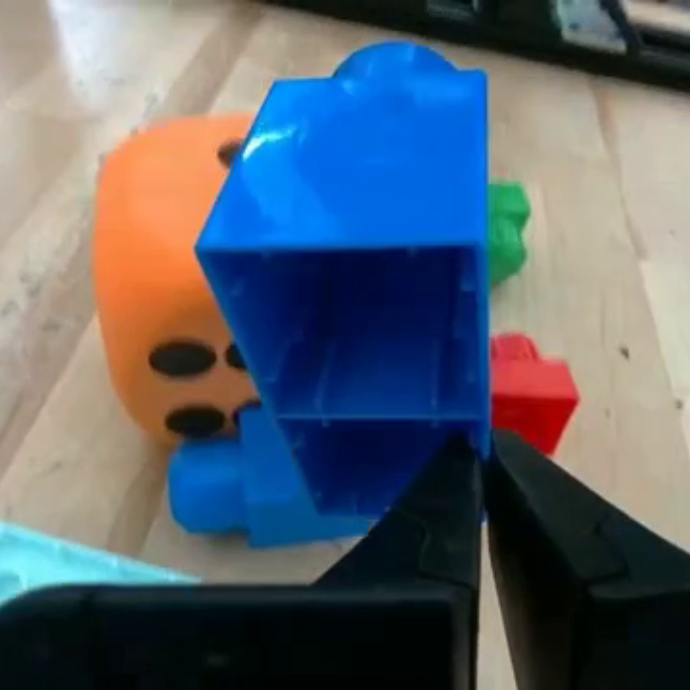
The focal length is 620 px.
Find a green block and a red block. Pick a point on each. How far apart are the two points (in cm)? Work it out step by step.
Green block: pixel (505, 192), depth ≈ 27.7 cm
Red block: pixel (535, 395), depth ≈ 20.4 cm
Difference in the image plane ≈ 8.5 cm
Depth difference = 27.7 - 20.4 = 7.3 cm
Straight-line distance = √(difference in the image plane² + depth difference²) = √(8.5² + 7.3²) = 11.2 cm
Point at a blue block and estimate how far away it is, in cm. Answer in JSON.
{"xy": [344, 236], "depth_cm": 7.6}
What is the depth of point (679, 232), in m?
0.341
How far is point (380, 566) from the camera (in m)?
0.060
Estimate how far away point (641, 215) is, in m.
0.345
